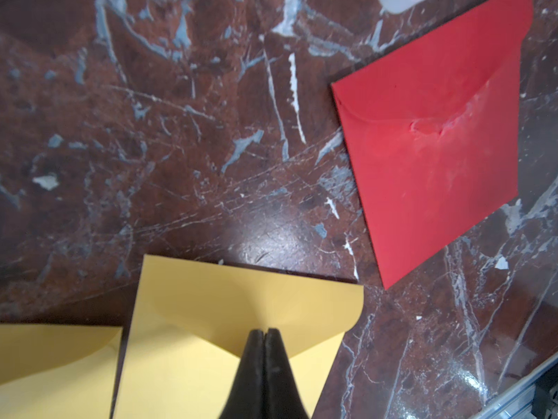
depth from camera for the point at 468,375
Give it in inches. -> 8.2 in
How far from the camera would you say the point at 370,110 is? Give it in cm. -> 10.2 cm
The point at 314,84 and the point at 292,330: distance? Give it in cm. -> 10.7 cm
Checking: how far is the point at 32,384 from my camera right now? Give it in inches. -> 3.2 in
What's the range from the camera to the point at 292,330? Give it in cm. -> 11.8 cm
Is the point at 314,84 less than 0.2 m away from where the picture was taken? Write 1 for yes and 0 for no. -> 1
